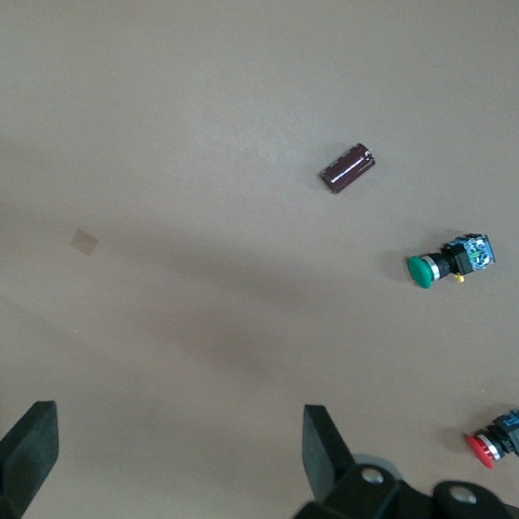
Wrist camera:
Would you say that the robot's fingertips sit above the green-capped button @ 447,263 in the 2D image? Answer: No.
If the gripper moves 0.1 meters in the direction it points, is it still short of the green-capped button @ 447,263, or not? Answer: Yes.
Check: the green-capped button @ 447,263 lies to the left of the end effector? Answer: No.
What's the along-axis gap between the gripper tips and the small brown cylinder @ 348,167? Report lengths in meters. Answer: Estimated 0.296 meters.
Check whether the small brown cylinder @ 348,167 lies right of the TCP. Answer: Yes.
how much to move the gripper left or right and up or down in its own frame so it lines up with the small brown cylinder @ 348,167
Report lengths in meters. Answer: It's 0.160 meters to the right and 0.126 meters up.
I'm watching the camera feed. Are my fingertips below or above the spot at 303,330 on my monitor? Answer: The fingertips appear below the spot at 303,330 in the photo.
